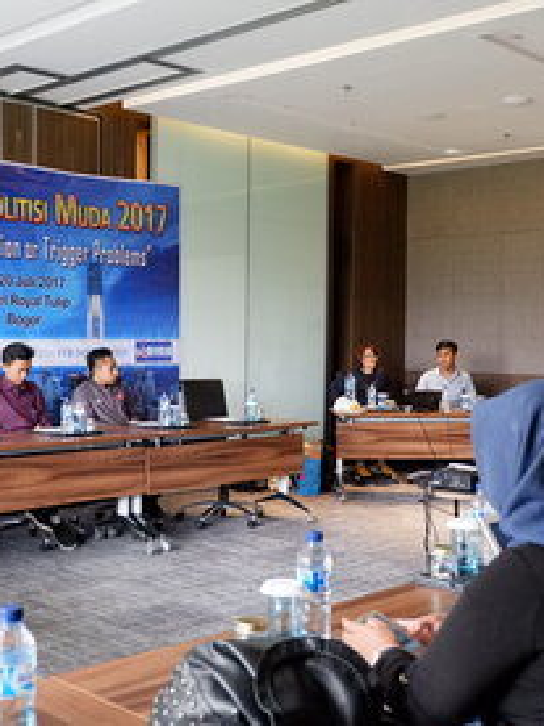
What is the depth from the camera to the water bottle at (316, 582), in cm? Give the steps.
Edge pixels: (314, 528), (311, 635)
Actual size across the view ≈ 21.3 cm
Size in pixels = sqrt((314 - 311)^2 + (635 - 528)^2) = 107 px
Focal length ≈ 970 px
Depth = focal length * actual size / size in pixels = 970 * 21.3 / 107 = 193.1 cm
